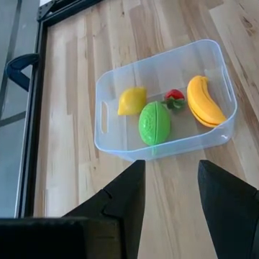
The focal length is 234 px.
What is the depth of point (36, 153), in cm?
45.4
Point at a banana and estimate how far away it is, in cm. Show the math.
Pixel: (203, 102)
Edges: (190, 108), (212, 98)
Apparent span = √((212 - 190)² + (108 - 98)²) = 24 px
Real span ≈ 3.5 cm
Depth = focal length × real span / apparent span = 234 × 3.5 / 24 = 34.1 cm
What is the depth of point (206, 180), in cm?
9.3
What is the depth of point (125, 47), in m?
0.489
